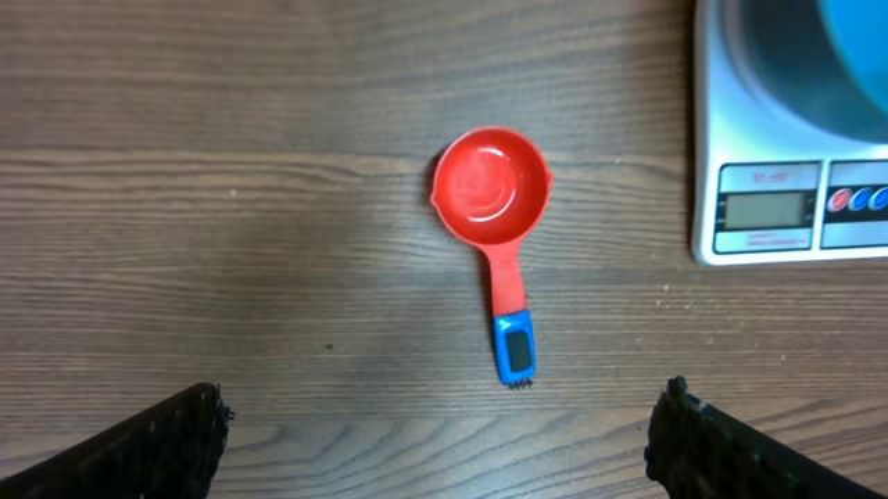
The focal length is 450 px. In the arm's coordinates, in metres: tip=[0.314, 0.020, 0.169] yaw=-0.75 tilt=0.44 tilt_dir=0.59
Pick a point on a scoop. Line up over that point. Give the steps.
Scoop: pixel (491, 189)
Spot straight below the gripper: (411, 297)
Error right in the image ≈ 0.046 m
Error up in the image ≈ 0.065 m
Image right, in the arm's axes = (cos(yaw), sin(yaw)) = (cos(-0.75), sin(-0.75)) = (0.732, -0.682)
Image up, in the arm's axes = (-sin(yaw), cos(yaw)) = (0.682, 0.732)
Move = error right * image right + error up * image up = 0.046 * (0.732, -0.682) + 0.065 * (0.682, 0.732) = (0.078, 0.016) m
New position = tip + move = (0.314, 0.020) + (0.078, 0.016) = (0.392, 0.036) m
Length of the move = sqrt(0.078^2 + 0.016^2) = 0.080 m
Lined up before moving (within 0.02 m)? 0.080 >= 0.02, so no
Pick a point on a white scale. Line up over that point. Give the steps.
White scale: pixel (791, 179)
Spot straight below the gripper: (411, 297)
Error right in the image ≈ 0.229 m
Error up in the image ≈ 0.074 m
Image right, in the arm's axes = (cos(yaw), sin(yaw)) = (cos(-0.75), sin(-0.75)) = (0.732, -0.682)
Image up, in the arm's axes = (-sin(yaw), cos(yaw)) = (0.682, 0.732)
Move = error right * image right + error up * image up = 0.229 * (0.732, -0.682) + 0.074 * (0.682, 0.732) = (0.218, -0.102) m
New position = tip + move = (0.314, 0.020) + (0.218, -0.102) = (0.532, -0.082) m
Length of the move = sqrt(0.218^2 + (-0.102)^2) = 0.241 m
Lined up before moving (within 0.02 m)? 0.241 >= 0.02, so no
